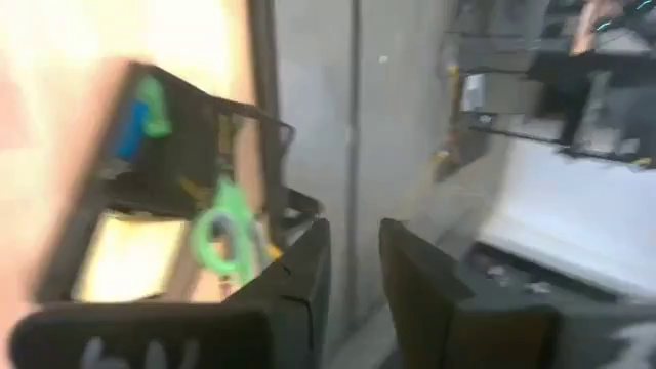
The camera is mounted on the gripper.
Is pixel (340,120) in excess of 10 ft from the lens? Return a boolean. Answer: False
Can you tell me whether pixel (185,53) or pixel (590,274) is closer to the camera? Use a full sentence. Answer: Between pixel (185,53) and pixel (590,274), the one that comes first in depth is pixel (185,53).
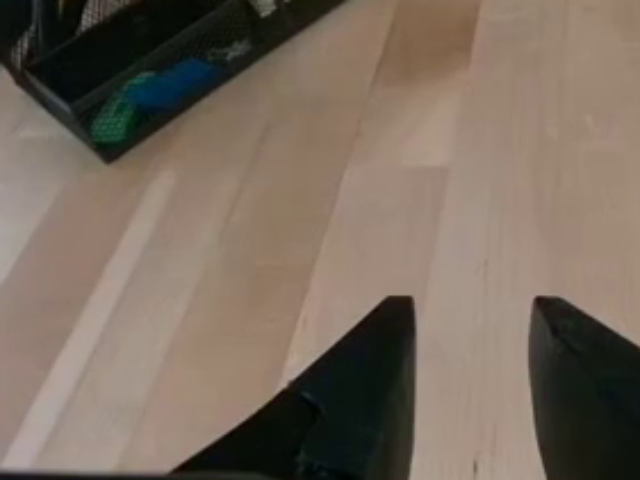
Is pixel (554,424) in excess of 0.12 ft from the lens? Return a boolean. Answer: True
